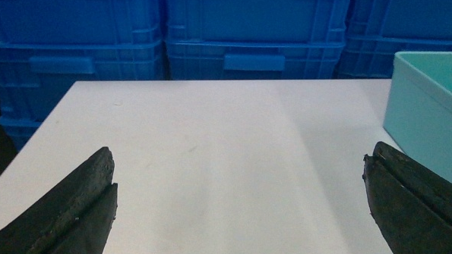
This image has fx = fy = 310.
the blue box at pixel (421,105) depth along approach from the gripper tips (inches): 7.7
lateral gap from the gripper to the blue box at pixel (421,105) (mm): right: 212
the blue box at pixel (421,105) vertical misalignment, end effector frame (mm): down: 110
